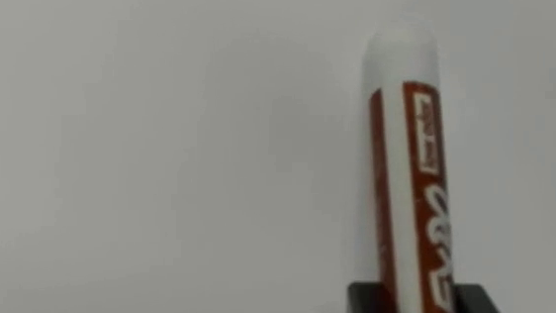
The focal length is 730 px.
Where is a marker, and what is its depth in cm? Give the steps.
Location: (401, 57)
Endpoints: (379, 260), (450, 254)
Apparent size = √((450 - 379)² + (260 - 254)²) = 71 px
Real size ≈ 1.7 cm
Depth = focal length × real size / apparent size = 730 × 1.7 / 71 = 17.5 cm
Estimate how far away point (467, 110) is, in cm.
20.5
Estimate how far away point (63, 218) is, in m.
0.20
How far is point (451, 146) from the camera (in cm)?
20.7
